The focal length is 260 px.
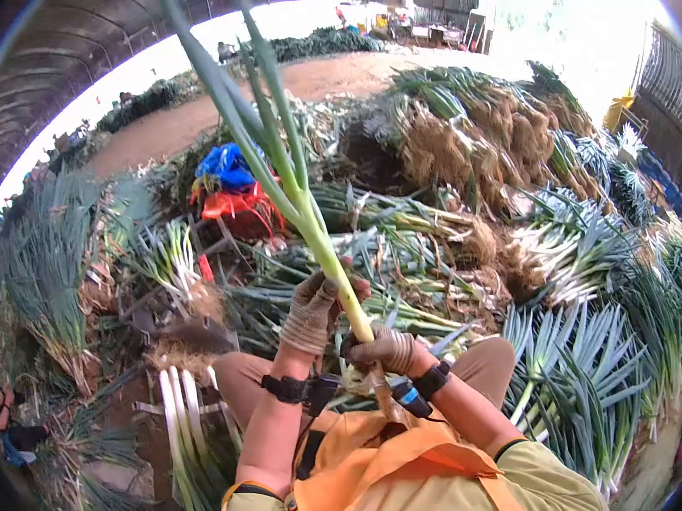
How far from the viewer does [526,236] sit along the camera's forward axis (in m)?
1.12

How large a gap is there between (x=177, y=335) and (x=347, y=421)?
650 mm

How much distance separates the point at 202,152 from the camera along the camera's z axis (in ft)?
4.95

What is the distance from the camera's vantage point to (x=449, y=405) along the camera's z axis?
0.33 m

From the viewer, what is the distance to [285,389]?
0.31 m

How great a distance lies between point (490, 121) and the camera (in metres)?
1.37

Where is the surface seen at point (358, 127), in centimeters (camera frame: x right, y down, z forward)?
(14.5, -106.3, 199.9)

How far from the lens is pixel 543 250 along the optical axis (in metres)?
1.05

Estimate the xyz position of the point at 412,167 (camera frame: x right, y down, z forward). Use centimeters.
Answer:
(40.2, -50.1, 140.1)

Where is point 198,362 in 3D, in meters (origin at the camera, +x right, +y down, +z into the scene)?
(-0.494, 0.364, 0.754)

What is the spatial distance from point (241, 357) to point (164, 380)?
38.2 cm

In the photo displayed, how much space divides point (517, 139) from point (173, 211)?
2.40 m

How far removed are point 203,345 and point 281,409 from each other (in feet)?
2.22

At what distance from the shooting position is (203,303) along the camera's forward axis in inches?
30.66

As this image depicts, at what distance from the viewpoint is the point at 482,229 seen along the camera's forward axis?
1.05 meters

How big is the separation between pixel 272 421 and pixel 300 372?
0.264 feet

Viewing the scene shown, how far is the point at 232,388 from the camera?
49.6cm
